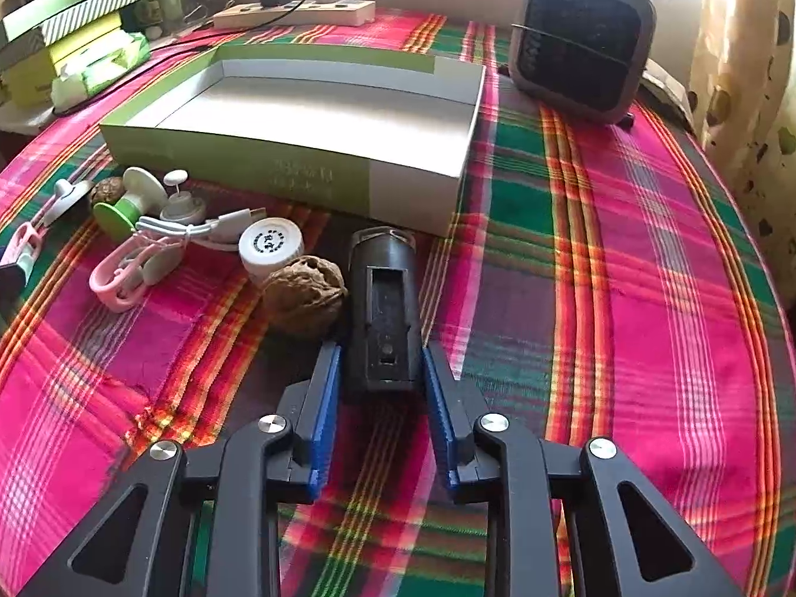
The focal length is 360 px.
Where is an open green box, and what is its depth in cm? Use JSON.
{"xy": [292, 116], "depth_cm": 23.7}
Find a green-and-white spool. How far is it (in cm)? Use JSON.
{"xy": [130, 204], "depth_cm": 15.1}
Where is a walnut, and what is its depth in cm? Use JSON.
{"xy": [304, 296], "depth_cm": 11.7}
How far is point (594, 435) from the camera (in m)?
0.108
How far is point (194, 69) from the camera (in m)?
0.255
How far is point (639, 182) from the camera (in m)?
0.209
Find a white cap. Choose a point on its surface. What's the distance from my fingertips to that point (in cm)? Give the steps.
Where the fingertips would meet: at (381, 362), depth ≈ 12.9 cm
White cap: at (270, 246), depth ≈ 14.1 cm
Ahead = object depth - fingertip depth = 14.1 - 12.9 = 1.2 cm
Right of the fingertips ≈ -4.4 cm
Down from the fingertips ≈ -4.3 cm
Distance = √(ahead² + right² + down²) = √(1.2² + (-4.4)² + (-4.3)²) = 6.3 cm
